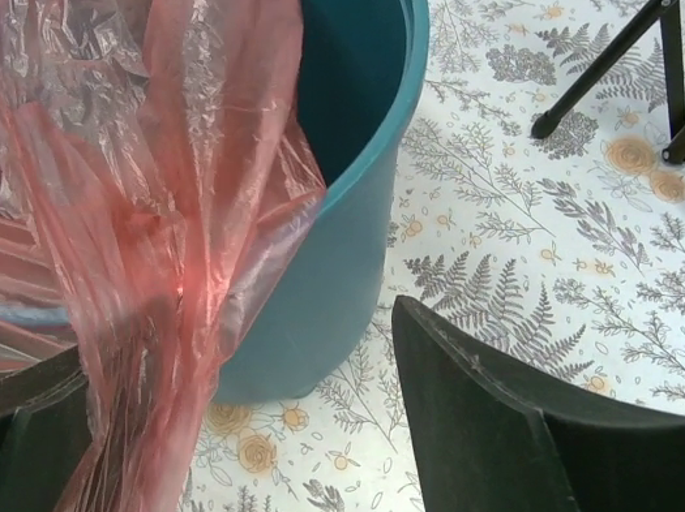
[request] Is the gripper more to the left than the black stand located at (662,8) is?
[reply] yes
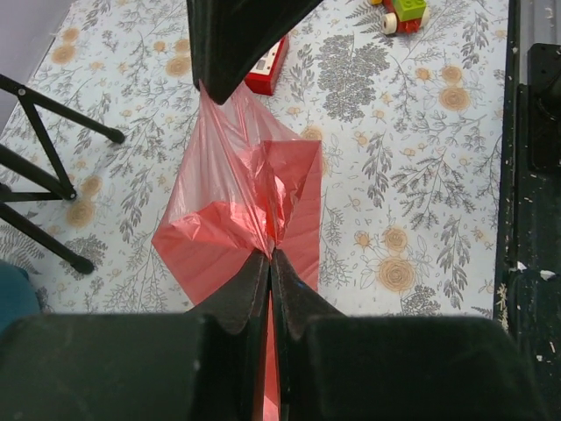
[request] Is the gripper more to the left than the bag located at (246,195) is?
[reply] no
